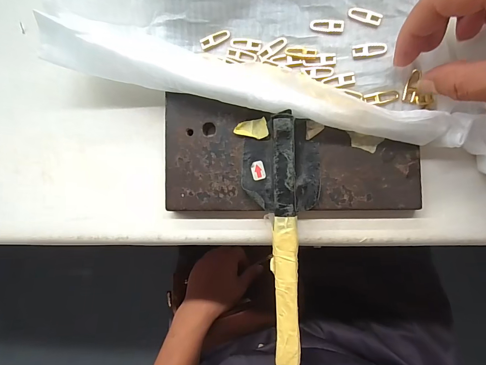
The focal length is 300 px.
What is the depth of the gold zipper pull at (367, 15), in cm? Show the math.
Edge pixels: (348, 10), (381, 21)
True size ≈ 2.4 cm
Size in the image = sqrt((381 - 348)^2 + (21 - 10)^2) = 35 px
Depth = focal length * true size / size in the image = 300 * 2.4 / 35 = 20.6 cm
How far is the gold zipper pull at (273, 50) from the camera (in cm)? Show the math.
Edge pixels: (258, 58), (285, 38)
True size ≈ 2.4 cm
Size in the image = sqrt((285 - 258)^2 + (58 - 38)^2) = 34 px
Depth = focal length * true size / size in the image = 300 * 2.4 / 34 = 21.2 cm
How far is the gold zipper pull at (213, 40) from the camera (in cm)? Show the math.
Edge pixels: (201, 46), (230, 32)
True size ≈ 2.4 cm
Size in the image = sqrt((230 - 201)^2 + (46 - 32)^2) = 32 px
Depth = focal length * true size / size in the image = 300 * 2.4 / 32 = 22.5 cm
